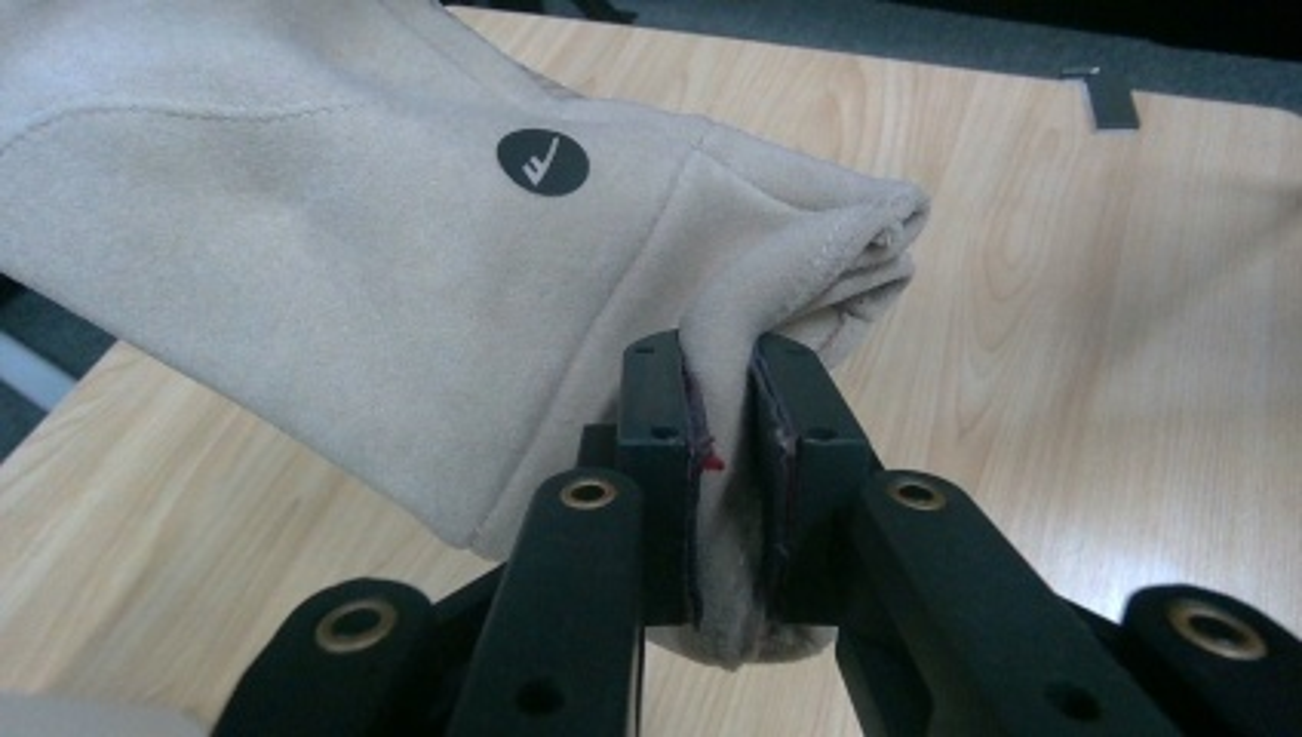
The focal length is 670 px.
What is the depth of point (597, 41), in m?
0.484
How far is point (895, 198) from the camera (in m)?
0.133
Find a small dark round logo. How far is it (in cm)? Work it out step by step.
Position in the image: (538, 155)
Edge pixels: (498, 162), (588, 162)
Apparent size = 588 − 498 = 90 px
Actual size ≈ 1.7 cm
Distance from the camera = focal length × actual size ÷ apparent size = 670 × 1.7 ÷ 90 = 12.7 cm
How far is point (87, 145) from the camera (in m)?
0.110
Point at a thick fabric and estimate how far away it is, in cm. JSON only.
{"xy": [268, 204], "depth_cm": 11.5}
